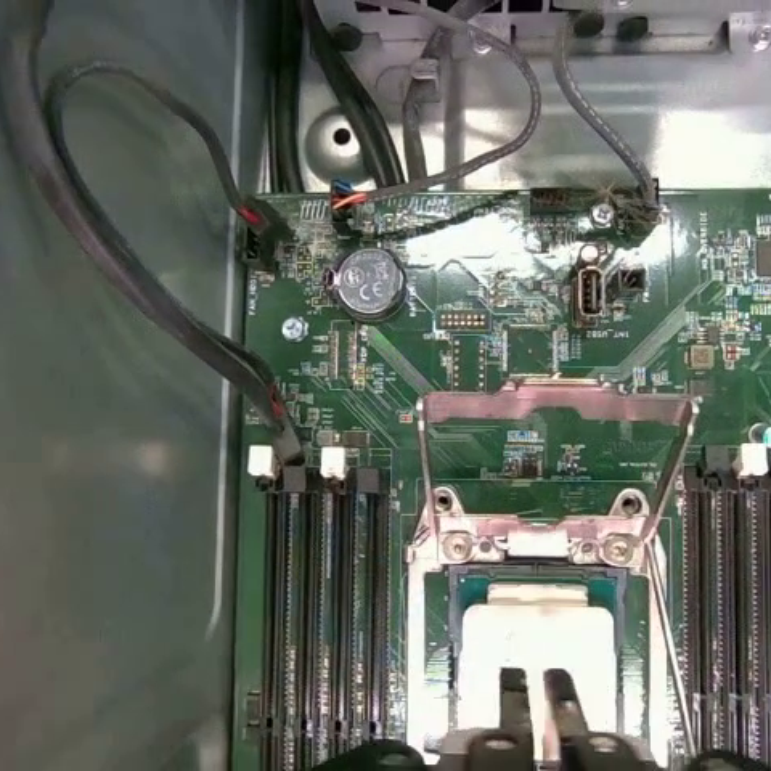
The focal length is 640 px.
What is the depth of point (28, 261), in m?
0.12
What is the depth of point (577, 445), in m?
0.19
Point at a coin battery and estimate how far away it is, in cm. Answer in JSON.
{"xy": [370, 283], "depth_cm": 18.7}
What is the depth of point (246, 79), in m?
0.21
